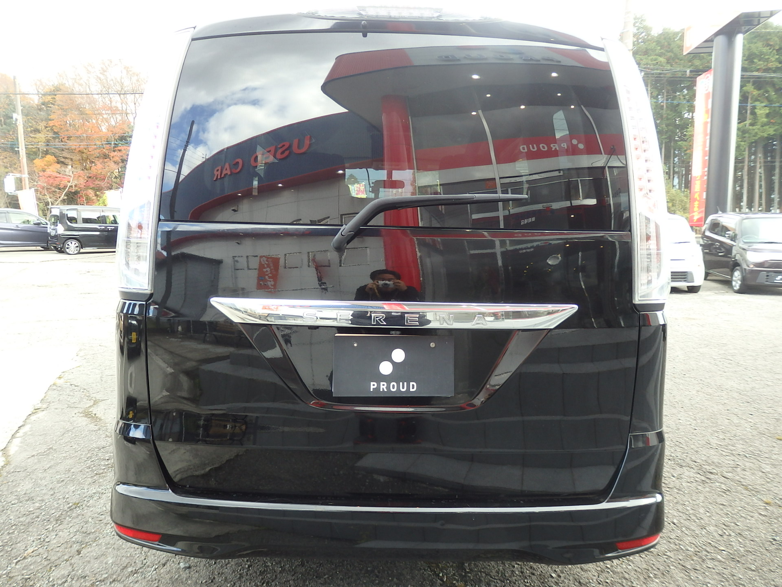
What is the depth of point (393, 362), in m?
1.530
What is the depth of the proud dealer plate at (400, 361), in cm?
154.0
